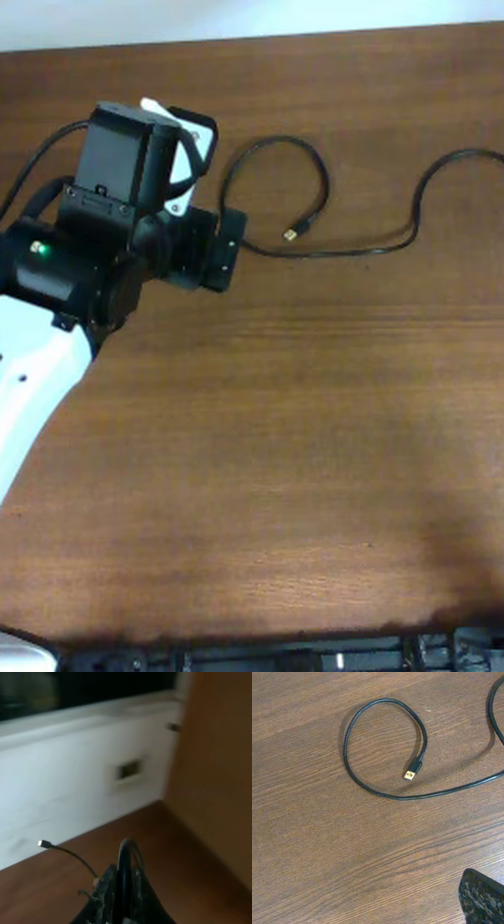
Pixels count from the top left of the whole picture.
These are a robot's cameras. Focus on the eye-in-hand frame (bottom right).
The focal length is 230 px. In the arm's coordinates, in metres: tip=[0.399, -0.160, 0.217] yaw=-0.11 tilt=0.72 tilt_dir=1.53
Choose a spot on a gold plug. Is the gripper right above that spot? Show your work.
Gold plug: at (409, 775)
Going straight down, the gripper lands at: (363, 864)
Error right in the picture ≈ 0.066 m
Error up in the picture ≈ 0.127 m
Picture right, in the arm's axes = (cos(yaw), sin(yaw)) = (cos(-0.11), sin(-0.11)) = (0.994, -0.110)
Picture up, in the arm's axes = (-sin(yaw), cos(yaw)) = (0.110, 0.994)
Move = error right · picture right + error up · picture up = 0.066 · (0.994, -0.110) + 0.127 · (0.110, 0.994) = (0.080, 0.119) m
Target = tip + move = (0.399, -0.160) + (0.080, 0.119) = (0.479, -0.041) m
Distance to move = √(0.080² + 0.119²) = 0.143 m
Lined up (within 0.02 m)? 0.143 ≥ 0.02, so no
